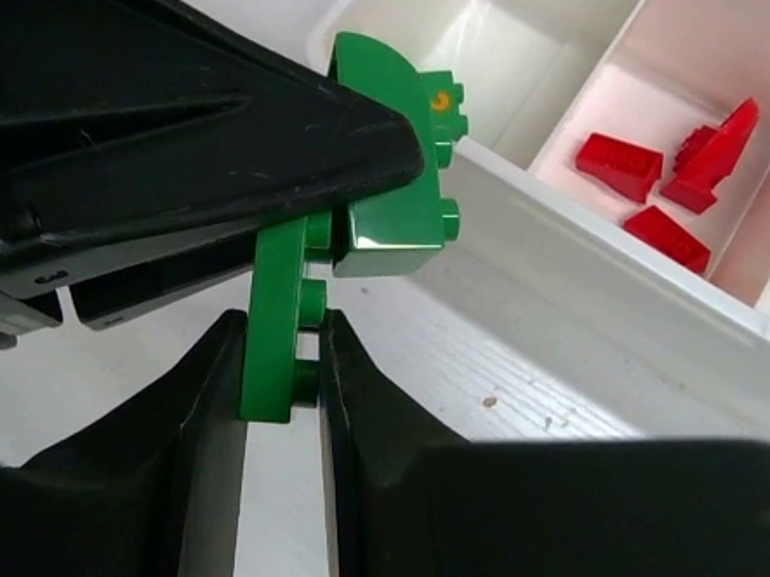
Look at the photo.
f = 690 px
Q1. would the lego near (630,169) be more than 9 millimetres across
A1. Yes

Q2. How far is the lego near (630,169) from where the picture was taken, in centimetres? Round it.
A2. About 29 centimetres

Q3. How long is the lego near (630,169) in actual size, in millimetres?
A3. About 34 millimetres

